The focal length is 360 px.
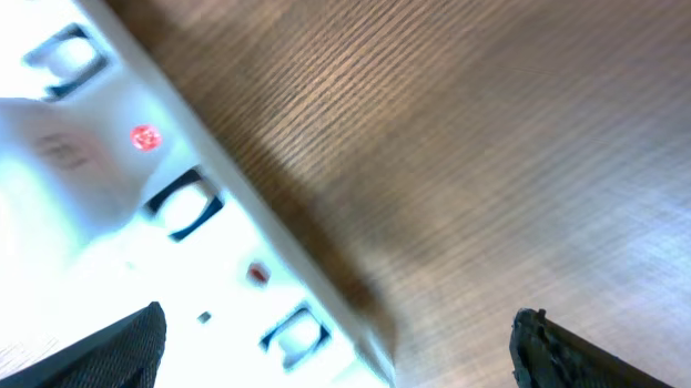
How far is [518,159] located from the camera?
11.4 centimetres

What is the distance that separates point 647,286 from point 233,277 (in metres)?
0.133

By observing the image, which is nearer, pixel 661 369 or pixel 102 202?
pixel 102 202

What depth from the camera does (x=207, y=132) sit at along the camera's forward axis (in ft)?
0.393

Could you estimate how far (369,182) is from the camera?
121mm

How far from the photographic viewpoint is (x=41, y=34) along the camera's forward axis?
0.335ft

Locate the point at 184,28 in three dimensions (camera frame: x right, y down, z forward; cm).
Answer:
(-5.4, -5.5, 11.8)

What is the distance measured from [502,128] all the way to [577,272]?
5.4cm

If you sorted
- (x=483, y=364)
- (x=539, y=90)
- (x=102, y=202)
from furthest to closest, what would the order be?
(x=483, y=364) → (x=539, y=90) → (x=102, y=202)

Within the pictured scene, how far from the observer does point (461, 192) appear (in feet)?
0.388

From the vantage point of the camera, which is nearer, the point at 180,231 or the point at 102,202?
the point at 102,202

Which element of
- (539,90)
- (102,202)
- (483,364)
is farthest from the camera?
(483,364)

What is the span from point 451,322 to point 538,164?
0.061m

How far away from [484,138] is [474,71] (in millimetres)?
21

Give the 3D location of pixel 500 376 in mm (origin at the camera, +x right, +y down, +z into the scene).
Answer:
(56, 66, 130)

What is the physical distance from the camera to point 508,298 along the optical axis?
0.124m

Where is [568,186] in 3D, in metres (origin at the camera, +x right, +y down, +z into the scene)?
(0.070, -0.002, 0.113)

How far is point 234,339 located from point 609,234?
0.408 feet

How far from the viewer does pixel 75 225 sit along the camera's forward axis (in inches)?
3.24

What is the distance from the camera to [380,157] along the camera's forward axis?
4.69 inches

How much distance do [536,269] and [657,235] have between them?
0.037 meters

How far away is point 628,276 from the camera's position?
11.7 cm
